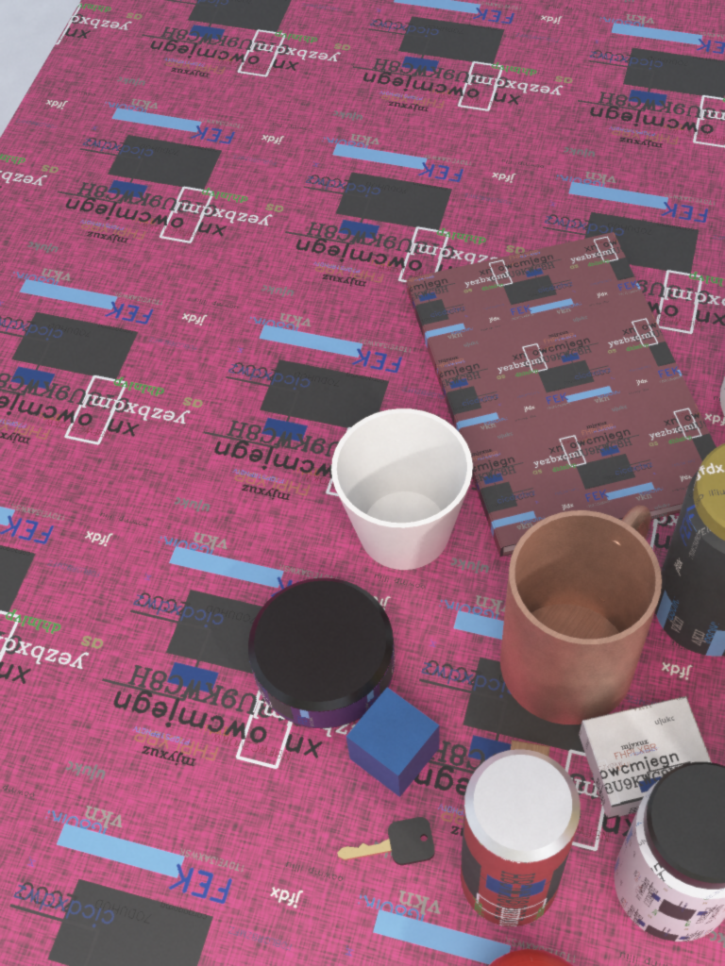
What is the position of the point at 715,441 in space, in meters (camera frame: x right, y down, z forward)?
(0.232, -0.027, 0.845)

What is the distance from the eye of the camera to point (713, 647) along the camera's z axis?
75.0cm

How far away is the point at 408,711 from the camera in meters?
0.718

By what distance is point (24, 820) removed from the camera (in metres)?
0.734

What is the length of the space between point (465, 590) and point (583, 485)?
10.3cm

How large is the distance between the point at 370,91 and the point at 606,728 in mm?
567

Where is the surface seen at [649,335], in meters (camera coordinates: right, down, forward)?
(0.196, -0.101, 0.878)

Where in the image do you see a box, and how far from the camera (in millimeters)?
[639,751], 713 millimeters

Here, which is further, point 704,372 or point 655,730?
point 704,372

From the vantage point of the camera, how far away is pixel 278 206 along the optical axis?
975mm

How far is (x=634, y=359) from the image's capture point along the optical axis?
86.7cm

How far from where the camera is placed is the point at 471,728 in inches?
29.50

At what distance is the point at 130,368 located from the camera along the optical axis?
0.900 metres

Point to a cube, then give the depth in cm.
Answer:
(393, 741), 70.9 cm

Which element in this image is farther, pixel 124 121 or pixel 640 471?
pixel 124 121

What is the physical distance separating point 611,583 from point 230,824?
25.7 centimetres

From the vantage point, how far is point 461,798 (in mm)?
728

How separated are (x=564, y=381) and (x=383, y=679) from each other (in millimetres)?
250

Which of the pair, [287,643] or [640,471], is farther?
[640,471]
